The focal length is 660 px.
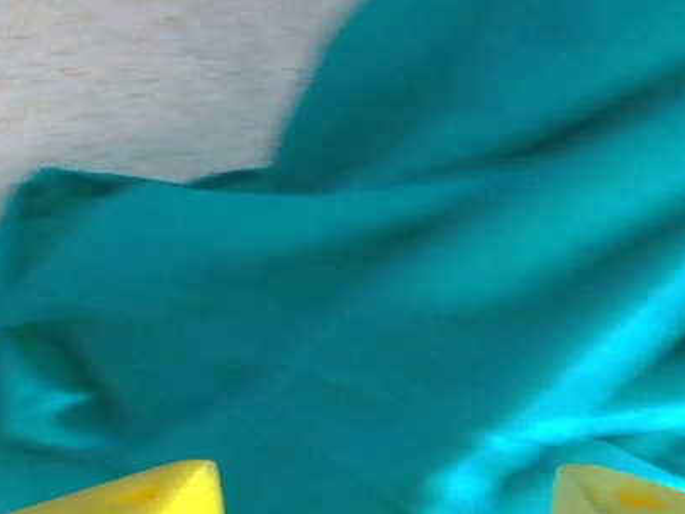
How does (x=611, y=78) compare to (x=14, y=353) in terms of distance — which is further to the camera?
(x=14, y=353)

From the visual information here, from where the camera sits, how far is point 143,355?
0.18 meters

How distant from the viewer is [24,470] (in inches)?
8.19

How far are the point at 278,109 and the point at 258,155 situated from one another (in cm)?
3.4

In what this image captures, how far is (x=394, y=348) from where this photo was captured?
12.8cm

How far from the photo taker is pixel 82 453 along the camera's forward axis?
0.20m

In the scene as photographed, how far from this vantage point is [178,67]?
1.061ft

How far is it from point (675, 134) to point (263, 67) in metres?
0.27

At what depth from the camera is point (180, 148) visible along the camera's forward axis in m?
0.30

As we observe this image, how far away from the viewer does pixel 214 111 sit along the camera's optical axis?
322mm

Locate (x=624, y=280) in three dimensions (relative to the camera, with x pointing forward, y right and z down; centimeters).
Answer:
(11.1, 4.9, 0.4)

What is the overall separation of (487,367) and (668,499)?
46mm

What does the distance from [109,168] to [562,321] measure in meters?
0.22

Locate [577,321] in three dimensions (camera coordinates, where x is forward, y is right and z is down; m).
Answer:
(0.113, 0.041, 0.011)

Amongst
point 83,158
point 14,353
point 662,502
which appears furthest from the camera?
point 83,158

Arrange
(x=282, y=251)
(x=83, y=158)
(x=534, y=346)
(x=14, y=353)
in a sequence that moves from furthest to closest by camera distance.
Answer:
1. (x=83, y=158)
2. (x=14, y=353)
3. (x=282, y=251)
4. (x=534, y=346)

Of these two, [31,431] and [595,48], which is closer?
[595,48]

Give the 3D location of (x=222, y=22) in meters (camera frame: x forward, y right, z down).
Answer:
(0.350, -0.063, -0.123)

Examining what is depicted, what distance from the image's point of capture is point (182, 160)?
301 millimetres

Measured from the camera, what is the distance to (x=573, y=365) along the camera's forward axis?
112 millimetres

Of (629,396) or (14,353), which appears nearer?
(629,396)

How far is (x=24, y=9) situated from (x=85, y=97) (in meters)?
0.05
